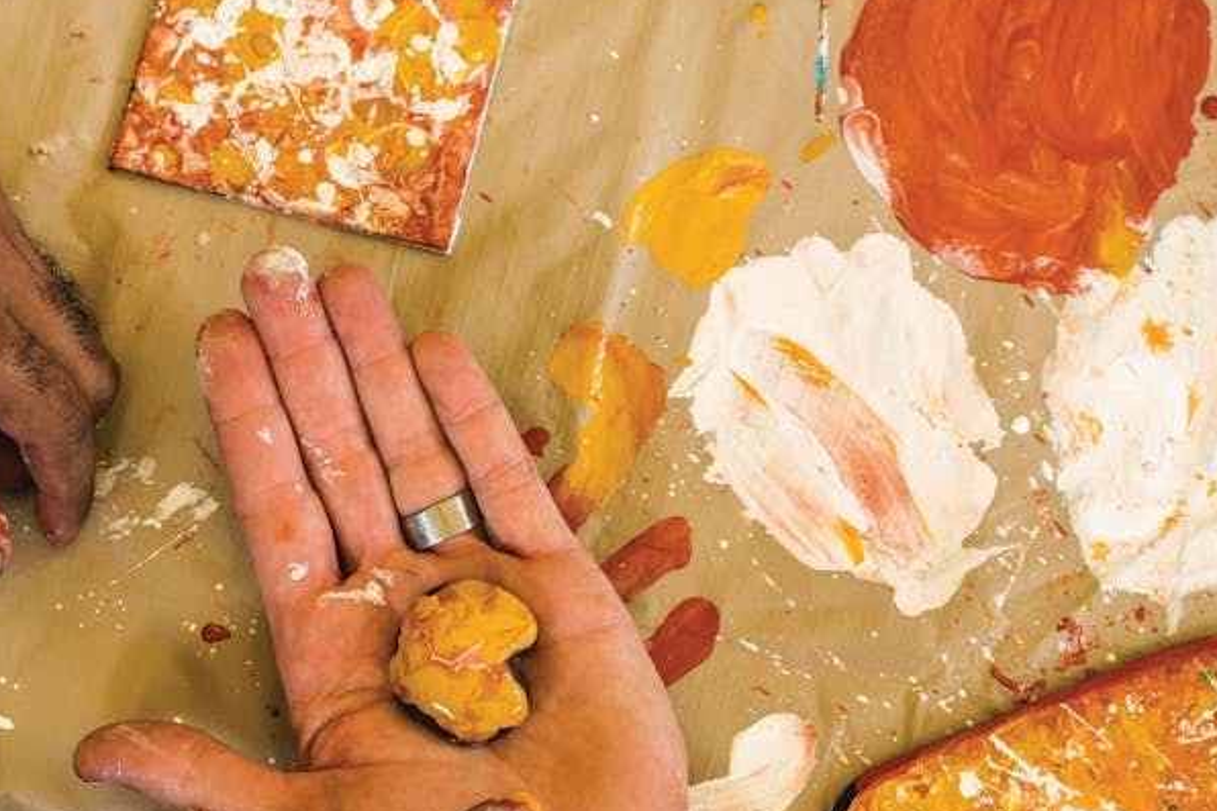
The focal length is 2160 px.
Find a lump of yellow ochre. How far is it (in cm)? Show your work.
Location: (464, 660)
Endpoints: (460, 740), (472, 581)
Size in the image = √((472 − 460)² + (740 − 581)²) = 159 px
Physical size ≈ 4.7 cm
Distance from the camera = focal length × physical size / size in the image = 2160 × 4.7 / 159 = 63.8 cm
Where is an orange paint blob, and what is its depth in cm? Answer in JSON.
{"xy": [1028, 88], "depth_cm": 69.5}
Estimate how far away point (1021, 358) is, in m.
0.696
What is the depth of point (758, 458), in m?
0.689
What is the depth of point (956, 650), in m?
0.691
